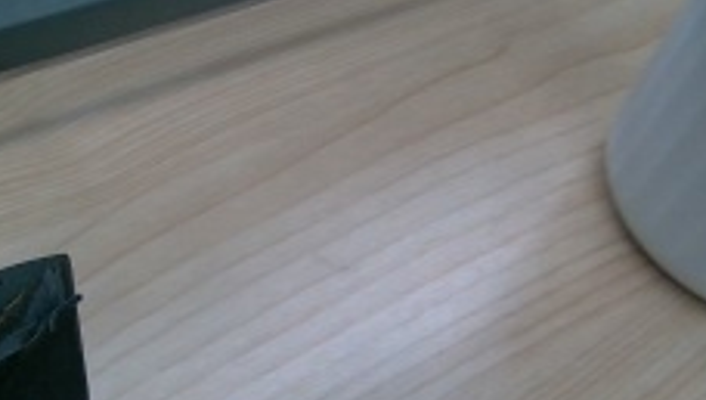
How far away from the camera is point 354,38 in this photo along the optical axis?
0.21m

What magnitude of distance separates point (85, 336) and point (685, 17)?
5.79 inches

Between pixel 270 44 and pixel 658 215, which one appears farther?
pixel 270 44

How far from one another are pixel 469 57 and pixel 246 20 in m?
0.07

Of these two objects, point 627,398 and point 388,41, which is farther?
point 388,41

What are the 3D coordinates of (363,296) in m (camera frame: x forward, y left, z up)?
(0.157, -0.002, -0.023)

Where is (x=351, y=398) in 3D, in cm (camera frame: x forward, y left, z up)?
(14.2, 0.0, -4.3)

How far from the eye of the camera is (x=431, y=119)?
19.2 cm

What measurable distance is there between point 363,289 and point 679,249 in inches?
2.96

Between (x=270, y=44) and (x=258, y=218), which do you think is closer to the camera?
(x=258, y=218)

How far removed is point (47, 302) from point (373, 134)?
119 millimetres

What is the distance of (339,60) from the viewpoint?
0.20 metres

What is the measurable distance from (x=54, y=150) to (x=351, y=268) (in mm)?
82

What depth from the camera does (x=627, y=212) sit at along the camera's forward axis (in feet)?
0.56

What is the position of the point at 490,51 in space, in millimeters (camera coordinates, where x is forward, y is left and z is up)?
(211, -42, 45)

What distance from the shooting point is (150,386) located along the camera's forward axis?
0.455 feet

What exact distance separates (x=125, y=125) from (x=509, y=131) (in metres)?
0.10

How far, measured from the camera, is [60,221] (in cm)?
15.9

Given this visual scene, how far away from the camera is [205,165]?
0.17 m

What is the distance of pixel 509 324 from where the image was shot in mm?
157

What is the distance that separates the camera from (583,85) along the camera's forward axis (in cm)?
20.7
